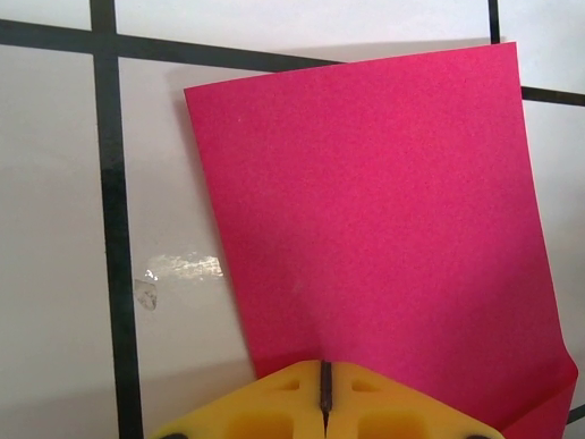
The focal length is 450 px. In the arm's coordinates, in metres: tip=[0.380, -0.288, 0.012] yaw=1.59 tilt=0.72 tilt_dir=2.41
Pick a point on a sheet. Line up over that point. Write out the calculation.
Sheet: at (379, 208)
Going straight down, the gripper lands at: (318, 380)
Gap right in the picture ≈ 0.016 m
Gap up in the picture ≈ 0.038 m
Picture right, in the arm's axes = (cos(yaw), sin(yaw)) = (cos(1.59), sin(1.59)) = (-0.019, 1.000)
Picture up, in the arm's axes = (-sin(yaw), cos(yaw)) = (-1.000, -0.019)
Move = gap right * picture right + gap up * picture up = 0.016 * (-0.019, 1.000) + 0.038 * (-1.000, -0.019) = (-0.038, 0.015) m
New position = tip + move = (0.380, -0.288) + (-0.038, 0.015) = (0.342, -0.273) m
Distance to move = sqrt((-0.038)^2 + 0.015^2) = 0.041 m
Lined up to begin with (within 0.02 m)? 0.041 >= 0.02, so no
